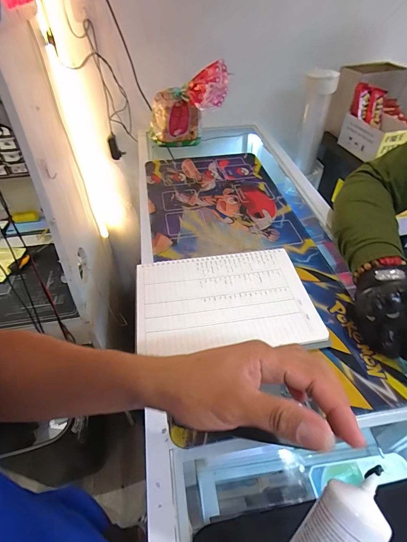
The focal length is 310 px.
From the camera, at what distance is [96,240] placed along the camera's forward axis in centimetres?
117.3

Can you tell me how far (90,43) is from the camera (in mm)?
766

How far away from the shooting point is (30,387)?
298 mm

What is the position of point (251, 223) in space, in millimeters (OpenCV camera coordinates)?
(96, -96, 611)

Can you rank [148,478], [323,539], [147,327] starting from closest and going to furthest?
[323,539] → [148,478] → [147,327]

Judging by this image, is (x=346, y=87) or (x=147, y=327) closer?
(x=147, y=327)

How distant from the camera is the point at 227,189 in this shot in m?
0.699

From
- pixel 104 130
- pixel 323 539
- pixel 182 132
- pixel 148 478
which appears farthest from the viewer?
pixel 104 130

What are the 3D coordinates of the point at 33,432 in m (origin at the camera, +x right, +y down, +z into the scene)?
(-0.640, 0.606, 1.161)

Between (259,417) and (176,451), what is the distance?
0.179 meters

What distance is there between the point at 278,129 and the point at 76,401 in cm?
131.7

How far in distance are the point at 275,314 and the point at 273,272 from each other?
8.2 cm

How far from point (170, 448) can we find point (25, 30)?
715mm

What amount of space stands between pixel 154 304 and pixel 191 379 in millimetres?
235

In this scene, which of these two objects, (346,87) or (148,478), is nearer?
(148,478)

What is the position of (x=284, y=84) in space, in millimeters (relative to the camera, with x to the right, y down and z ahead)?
(296, -683, 1104)

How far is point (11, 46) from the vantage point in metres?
0.551

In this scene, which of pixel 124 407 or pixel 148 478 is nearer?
pixel 124 407

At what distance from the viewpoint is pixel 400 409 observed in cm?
36.0

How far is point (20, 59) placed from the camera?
0.593 meters

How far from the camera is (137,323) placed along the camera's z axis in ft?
1.425

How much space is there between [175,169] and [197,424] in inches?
25.76

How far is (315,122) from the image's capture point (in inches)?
34.04
